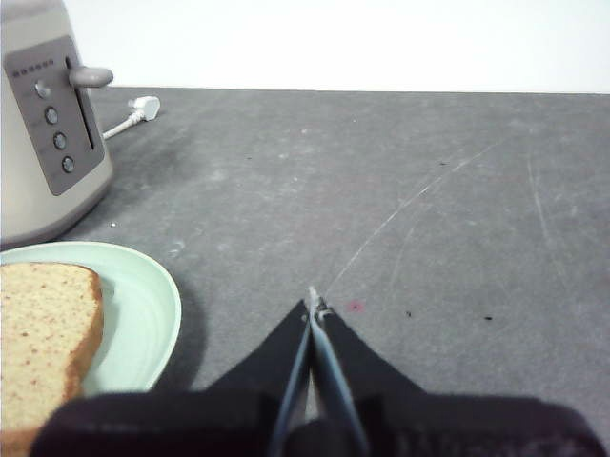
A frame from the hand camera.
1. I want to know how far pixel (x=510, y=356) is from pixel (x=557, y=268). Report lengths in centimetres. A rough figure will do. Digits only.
11
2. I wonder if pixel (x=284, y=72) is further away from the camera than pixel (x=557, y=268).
Yep.
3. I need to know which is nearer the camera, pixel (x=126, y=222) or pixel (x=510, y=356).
pixel (x=510, y=356)
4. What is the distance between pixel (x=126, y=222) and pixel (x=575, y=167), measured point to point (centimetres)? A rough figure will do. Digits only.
48
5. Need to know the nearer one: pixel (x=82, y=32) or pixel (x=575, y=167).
pixel (x=575, y=167)
